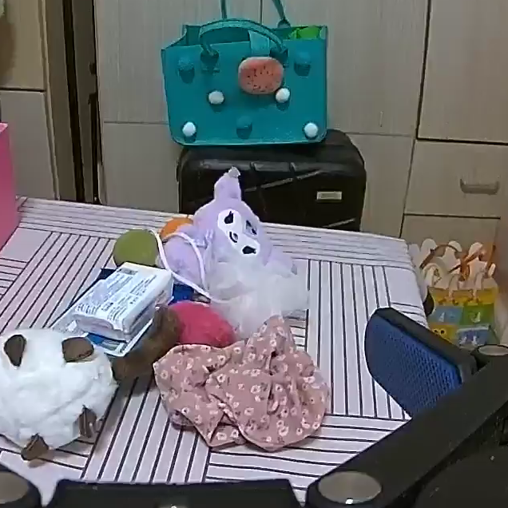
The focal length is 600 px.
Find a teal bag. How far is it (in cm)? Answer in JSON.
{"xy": [240, 81], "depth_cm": 99.8}
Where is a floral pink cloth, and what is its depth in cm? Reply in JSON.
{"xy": [258, 390], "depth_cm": 32.9}
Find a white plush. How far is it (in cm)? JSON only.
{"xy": [31, 398], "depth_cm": 30.6}
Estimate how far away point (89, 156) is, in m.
1.58
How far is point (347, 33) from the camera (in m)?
1.12
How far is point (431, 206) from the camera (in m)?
1.24
